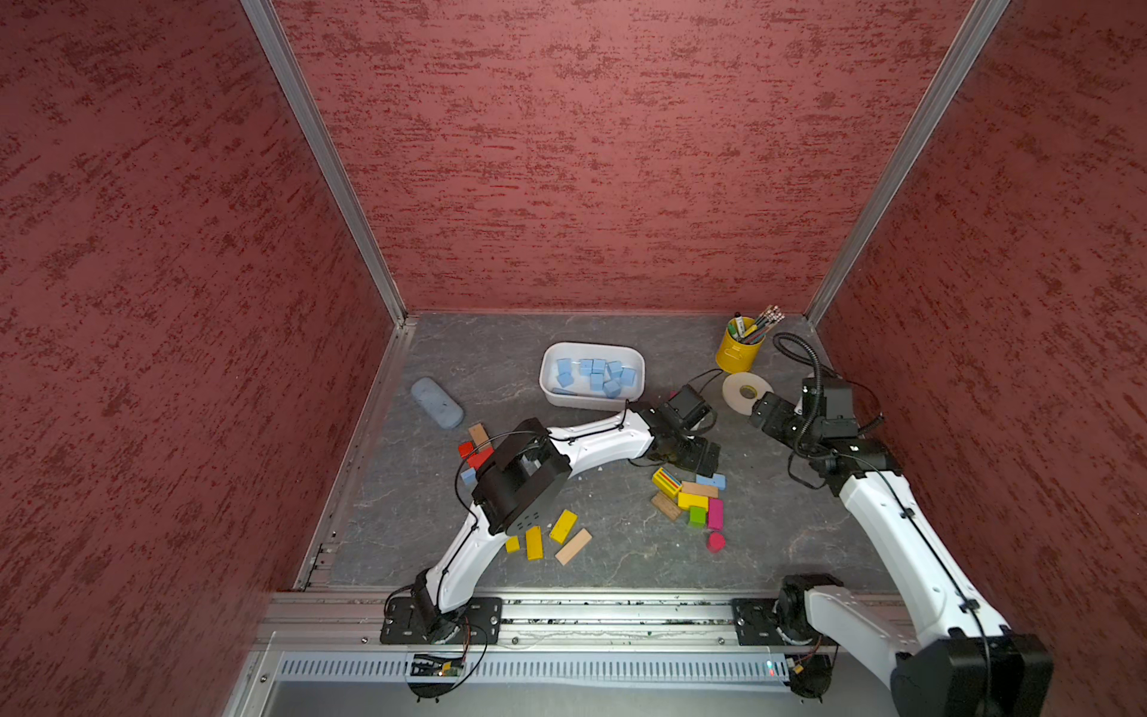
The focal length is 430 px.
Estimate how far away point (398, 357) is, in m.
1.17
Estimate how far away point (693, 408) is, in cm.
72.7
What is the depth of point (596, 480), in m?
0.93
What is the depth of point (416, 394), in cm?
104.3
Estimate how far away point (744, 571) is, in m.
0.82
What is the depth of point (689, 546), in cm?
84.2
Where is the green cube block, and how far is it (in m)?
(697, 514), 0.851 m
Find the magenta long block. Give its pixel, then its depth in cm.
(715, 506), 88.1 cm
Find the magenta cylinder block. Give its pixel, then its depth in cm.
(715, 542), 82.8 cm
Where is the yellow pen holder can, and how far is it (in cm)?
(739, 348), 103.1 cm
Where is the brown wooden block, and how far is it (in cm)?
(669, 505), 88.0 cm
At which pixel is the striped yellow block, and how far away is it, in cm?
(668, 484), 89.4 cm
